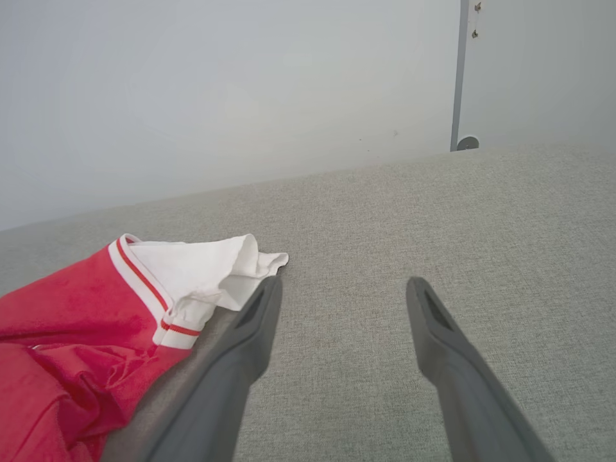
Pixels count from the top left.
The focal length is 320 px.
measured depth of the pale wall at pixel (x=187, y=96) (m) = 0.536
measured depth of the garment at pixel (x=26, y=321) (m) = 0.233
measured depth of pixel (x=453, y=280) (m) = 0.236
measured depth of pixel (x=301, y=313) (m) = 0.242
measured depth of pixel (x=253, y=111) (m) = 0.550
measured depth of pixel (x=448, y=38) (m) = 0.467
